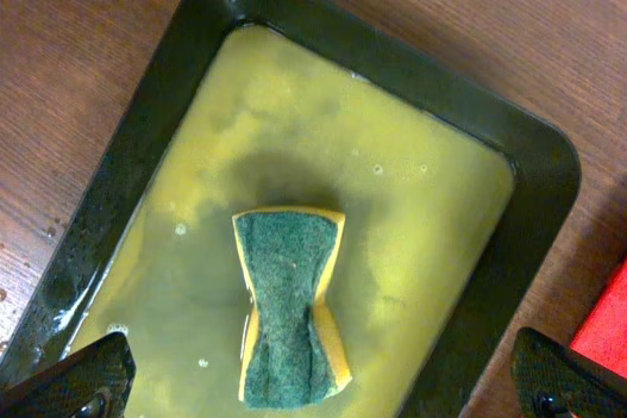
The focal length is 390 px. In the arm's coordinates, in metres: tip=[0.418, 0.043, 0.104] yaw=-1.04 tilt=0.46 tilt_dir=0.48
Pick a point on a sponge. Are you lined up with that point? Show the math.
Sponge: at (295, 369)
Going straight down, the gripper lands at: (317, 286)
Error right in the image ≈ -0.010 m
Error up in the image ≈ -0.038 m
Image right, in the arm's axes = (cos(yaw), sin(yaw)) = (cos(-1.04), sin(-1.04)) = (0.506, -0.862)
Image up, in the arm's axes = (-sin(yaw), cos(yaw)) = (0.862, 0.506)
Move = error right × image right + error up × image up = -0.010 × (0.506, -0.862) + (-0.038) × (0.862, 0.506) = (-0.038, -0.011) m
Goal = tip + move = (0.418, 0.043) + (-0.038, -0.011) = (0.380, 0.032) m
Distance to move = √((-0.038)² + (-0.011)²) = 0.040 m
Lined up (within 0.02 m)? 0.040 ≥ 0.02, so no
